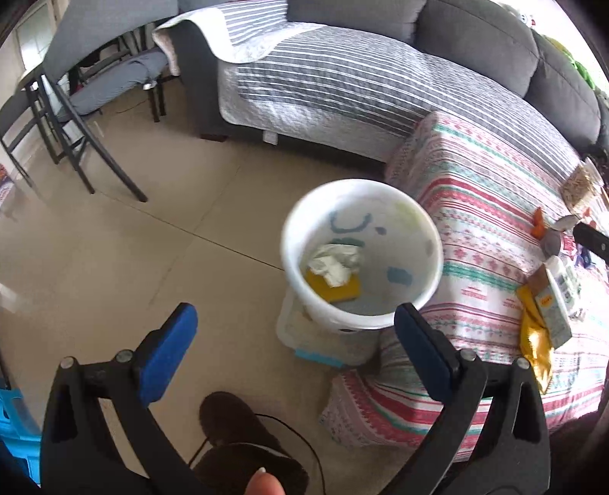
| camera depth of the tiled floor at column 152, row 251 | 57.2 cm |
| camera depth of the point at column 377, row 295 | 38.4 cm |
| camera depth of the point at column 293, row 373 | 45.5 cm |
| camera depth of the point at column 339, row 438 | 25.6 cm |
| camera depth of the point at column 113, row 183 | 70.8 cm |
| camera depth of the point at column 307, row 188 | 68.8 cm |
